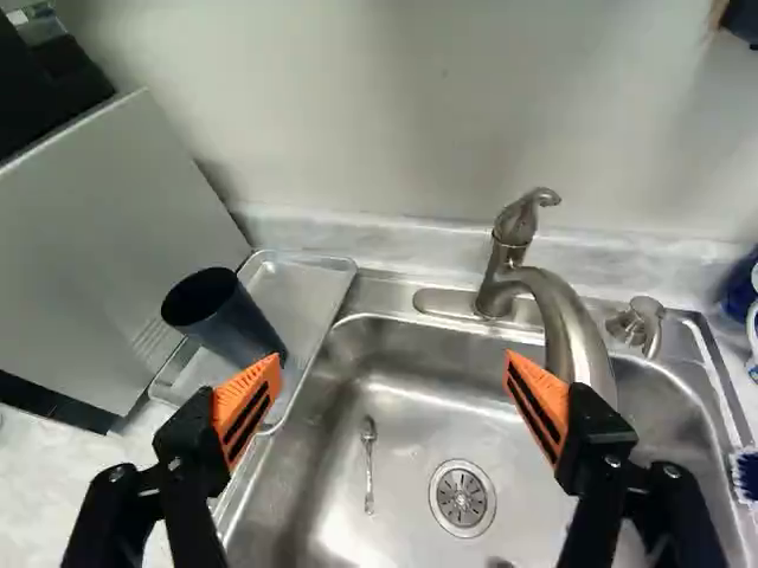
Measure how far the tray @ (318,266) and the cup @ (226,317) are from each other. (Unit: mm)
~270 mm

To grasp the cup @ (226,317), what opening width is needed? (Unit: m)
0.081 m, roughly.

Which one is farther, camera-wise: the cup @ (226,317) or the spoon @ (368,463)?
The spoon sits farther back.

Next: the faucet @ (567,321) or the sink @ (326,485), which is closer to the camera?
The faucet, by the look of it.

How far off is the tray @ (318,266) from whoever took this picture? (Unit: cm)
Close to 57.4 cm.

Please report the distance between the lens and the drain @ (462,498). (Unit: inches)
Close to 19.5 in.

